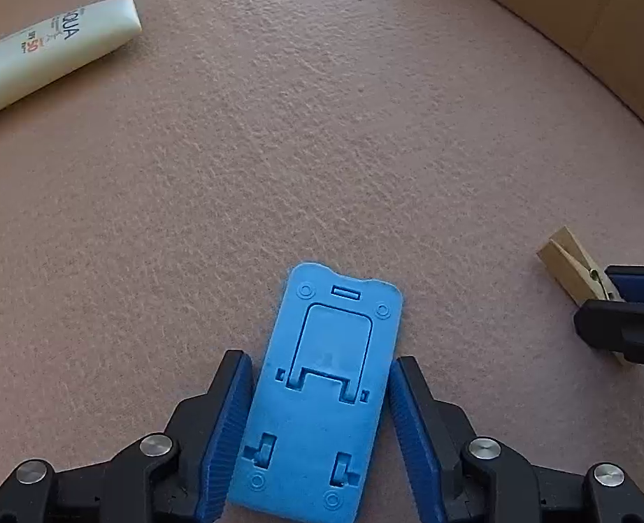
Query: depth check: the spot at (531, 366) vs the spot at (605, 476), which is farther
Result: the spot at (531, 366)
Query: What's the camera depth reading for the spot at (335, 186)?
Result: approx. 6.0 inches
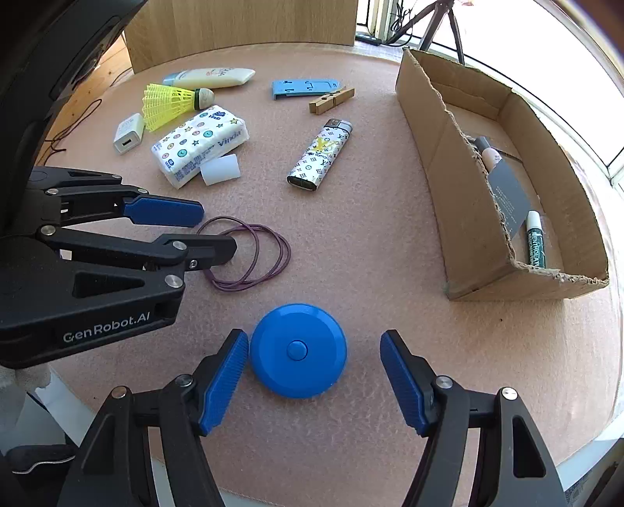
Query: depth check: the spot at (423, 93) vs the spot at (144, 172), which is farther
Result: the spot at (144, 172)
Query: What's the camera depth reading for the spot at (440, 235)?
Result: approx. 5.8 inches
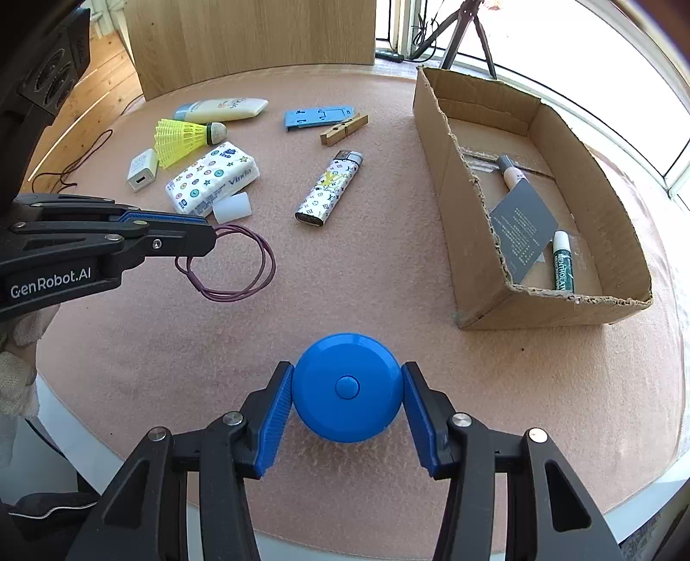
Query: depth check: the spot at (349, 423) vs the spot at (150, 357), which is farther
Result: the spot at (150, 357)
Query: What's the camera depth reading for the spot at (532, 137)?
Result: approx. 8.7 inches
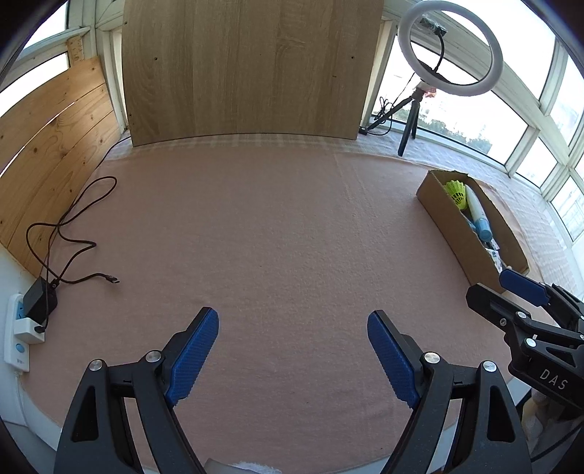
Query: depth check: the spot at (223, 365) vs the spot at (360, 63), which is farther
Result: the spot at (360, 63)
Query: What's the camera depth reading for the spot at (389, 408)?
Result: approx. 7.3 inches
